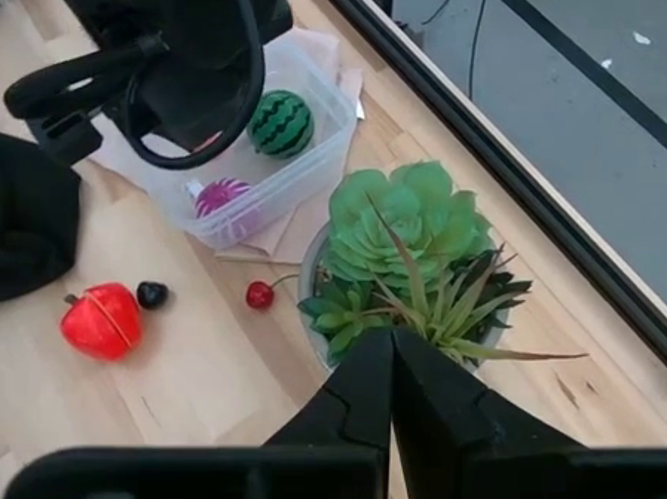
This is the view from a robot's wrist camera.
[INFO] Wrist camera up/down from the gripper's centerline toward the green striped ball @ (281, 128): up
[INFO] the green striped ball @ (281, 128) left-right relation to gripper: left
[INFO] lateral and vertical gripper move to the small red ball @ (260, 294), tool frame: left: 8.6 centimeters, down: 11.0 centimeters
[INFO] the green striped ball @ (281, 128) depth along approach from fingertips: 33.6 centimeters
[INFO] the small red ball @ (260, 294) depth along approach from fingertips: 27.6 centimeters
